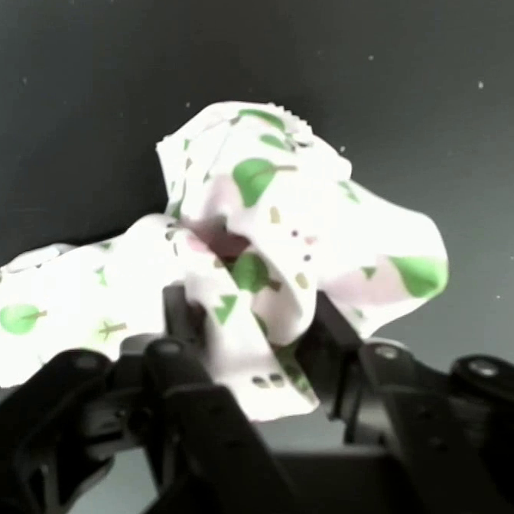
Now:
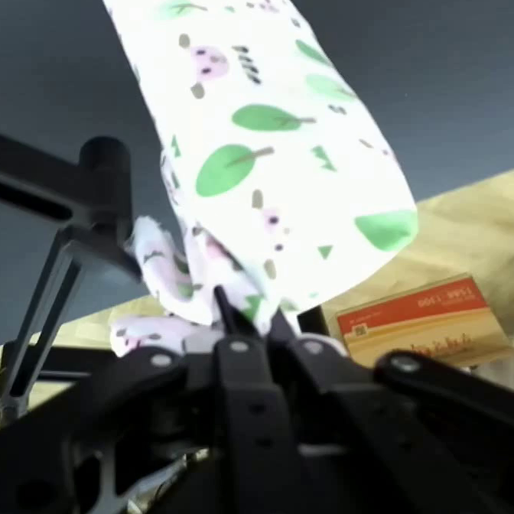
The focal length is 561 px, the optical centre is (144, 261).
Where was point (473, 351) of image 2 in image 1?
out of view
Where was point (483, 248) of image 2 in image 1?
hidden
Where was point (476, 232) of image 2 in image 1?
hidden
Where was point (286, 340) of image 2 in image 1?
on the gripper
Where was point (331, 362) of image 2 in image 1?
on the gripper
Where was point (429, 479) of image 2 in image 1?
on the gripper
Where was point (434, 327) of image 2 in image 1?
out of view
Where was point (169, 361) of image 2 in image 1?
on the gripper
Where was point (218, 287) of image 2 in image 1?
moved
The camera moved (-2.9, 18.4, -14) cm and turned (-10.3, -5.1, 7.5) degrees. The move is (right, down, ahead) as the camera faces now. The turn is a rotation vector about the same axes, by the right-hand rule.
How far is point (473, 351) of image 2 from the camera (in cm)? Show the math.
Match in image 1: out of view, so can't triangulate
Depth by eye ~ 164.8 cm
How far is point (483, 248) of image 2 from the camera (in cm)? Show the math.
Match in image 1: hidden, so can't triangulate
Depth by eye ~ 169.0 cm
